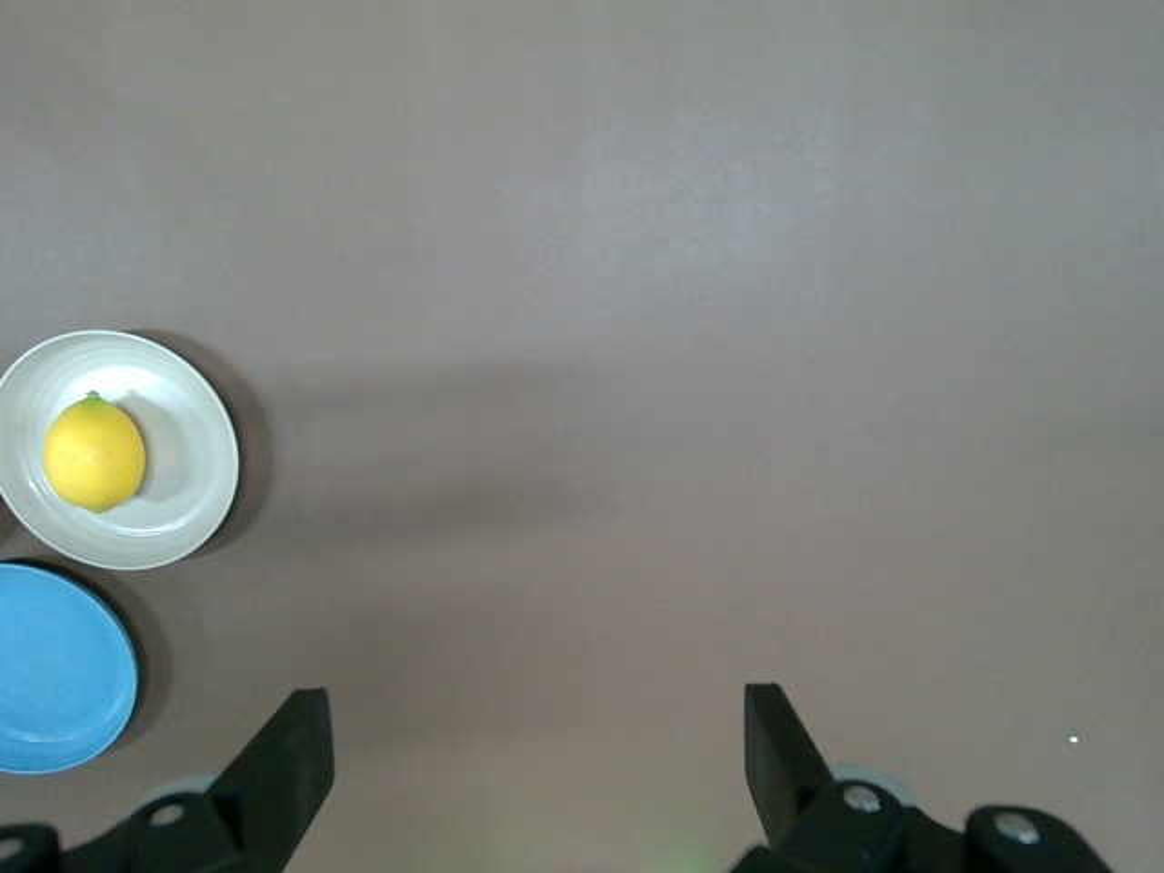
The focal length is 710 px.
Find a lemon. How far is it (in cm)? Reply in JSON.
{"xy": [97, 453], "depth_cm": 52.0}
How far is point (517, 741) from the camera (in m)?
0.648
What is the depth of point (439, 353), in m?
0.572
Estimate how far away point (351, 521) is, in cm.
60.1
